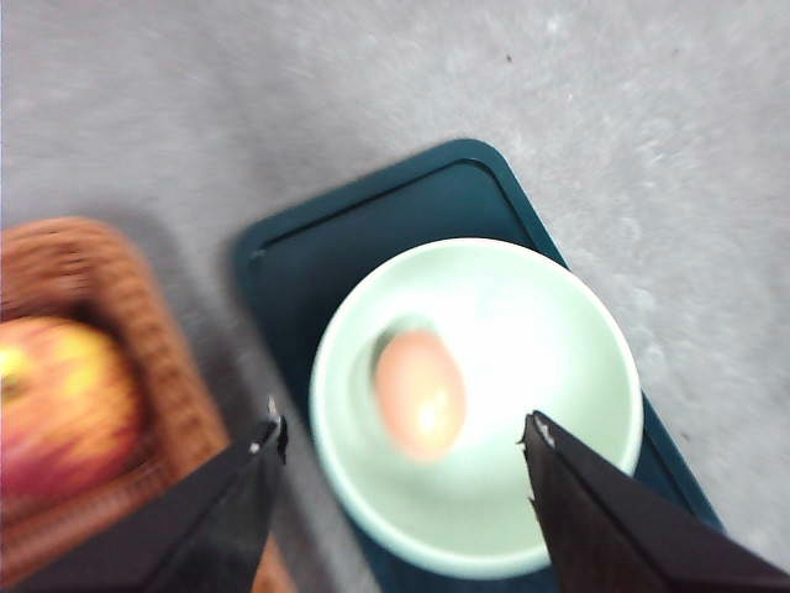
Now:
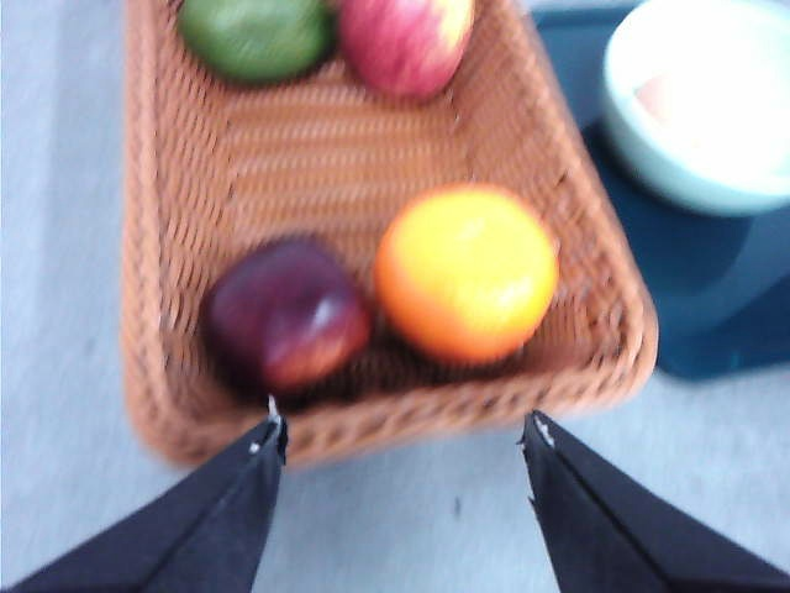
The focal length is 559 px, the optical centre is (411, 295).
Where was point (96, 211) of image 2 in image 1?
out of view
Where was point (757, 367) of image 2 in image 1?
out of view
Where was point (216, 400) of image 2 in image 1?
out of view
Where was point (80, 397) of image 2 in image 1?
out of view
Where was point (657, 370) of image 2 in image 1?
out of view
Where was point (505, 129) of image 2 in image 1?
hidden
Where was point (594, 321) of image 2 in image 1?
out of view
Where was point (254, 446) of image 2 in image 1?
on the gripper
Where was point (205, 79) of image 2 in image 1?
out of view
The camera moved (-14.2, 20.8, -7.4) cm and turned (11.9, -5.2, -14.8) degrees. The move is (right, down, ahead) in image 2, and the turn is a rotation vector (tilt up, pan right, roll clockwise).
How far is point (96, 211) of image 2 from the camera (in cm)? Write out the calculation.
Same point in image 1: out of view, so can't triangulate
Estimated depth ≈ 29.4 cm
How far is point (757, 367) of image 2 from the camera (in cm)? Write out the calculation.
Same point in image 1: out of view, so can't triangulate
Estimated depth ≈ 28.3 cm
